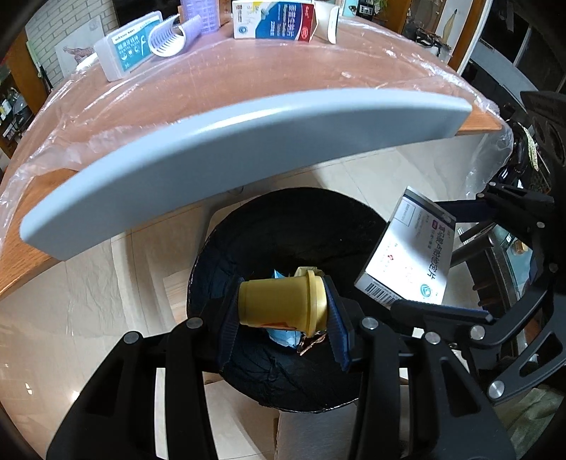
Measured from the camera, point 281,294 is 100 mm away.
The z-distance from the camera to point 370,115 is 82 mm.
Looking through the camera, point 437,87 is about 137 mm away.
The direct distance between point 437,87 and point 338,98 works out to 172 mm.
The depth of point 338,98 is 73 mm.
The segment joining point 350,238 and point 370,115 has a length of 206 mm.
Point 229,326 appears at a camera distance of 82 mm.
